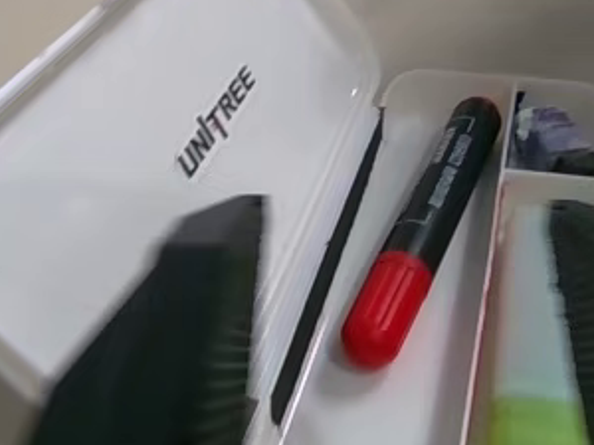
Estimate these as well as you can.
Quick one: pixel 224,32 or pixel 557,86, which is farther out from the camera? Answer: pixel 557,86
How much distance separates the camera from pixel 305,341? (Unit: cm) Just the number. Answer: 21.0
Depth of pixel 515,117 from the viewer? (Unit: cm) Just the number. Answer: 28.0
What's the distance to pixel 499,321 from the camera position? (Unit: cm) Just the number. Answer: 20.2
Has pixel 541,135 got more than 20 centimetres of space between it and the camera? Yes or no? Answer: yes
